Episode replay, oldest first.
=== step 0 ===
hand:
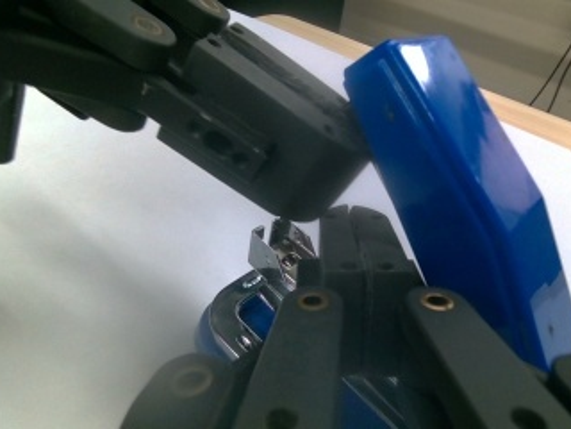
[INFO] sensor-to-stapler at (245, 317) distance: 131 mm
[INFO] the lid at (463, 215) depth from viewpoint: 67 mm
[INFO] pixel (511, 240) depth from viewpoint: 65 mm
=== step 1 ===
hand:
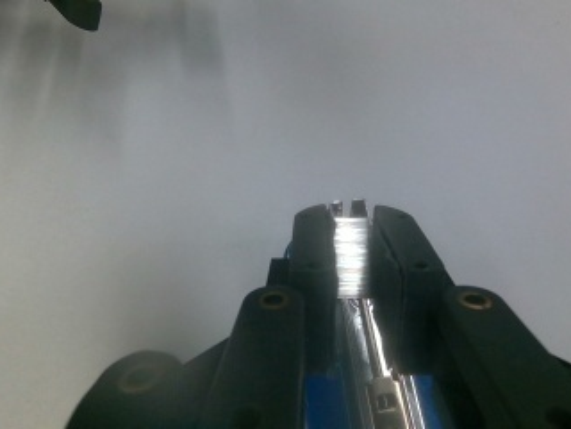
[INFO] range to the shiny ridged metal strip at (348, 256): 97 mm
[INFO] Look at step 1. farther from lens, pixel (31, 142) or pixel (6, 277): Pixel (31, 142)
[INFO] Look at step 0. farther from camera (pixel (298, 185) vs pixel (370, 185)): Pixel (370, 185)
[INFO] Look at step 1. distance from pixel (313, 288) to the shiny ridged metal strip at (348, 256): 22 mm
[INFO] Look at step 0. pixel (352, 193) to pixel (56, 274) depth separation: 45 mm
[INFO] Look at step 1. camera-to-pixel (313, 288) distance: 78 mm
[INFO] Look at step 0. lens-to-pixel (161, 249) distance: 172 mm
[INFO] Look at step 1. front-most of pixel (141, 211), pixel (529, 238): Pixel (529, 238)
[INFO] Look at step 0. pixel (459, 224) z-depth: 68 mm
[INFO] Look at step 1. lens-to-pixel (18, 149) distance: 239 mm
